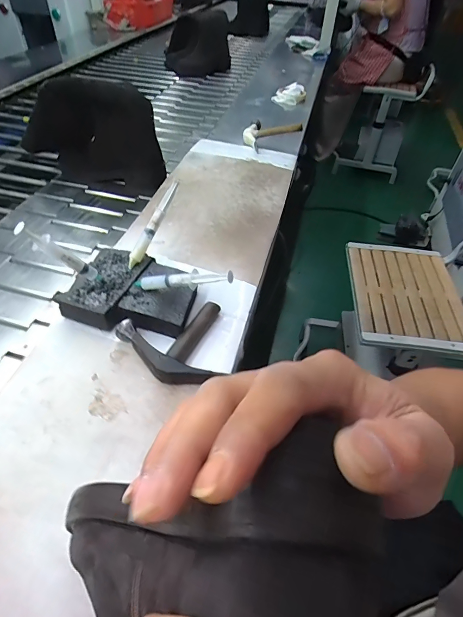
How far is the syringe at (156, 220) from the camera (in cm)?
52.4
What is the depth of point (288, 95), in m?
1.16
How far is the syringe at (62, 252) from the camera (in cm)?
44.8
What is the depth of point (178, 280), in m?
0.45
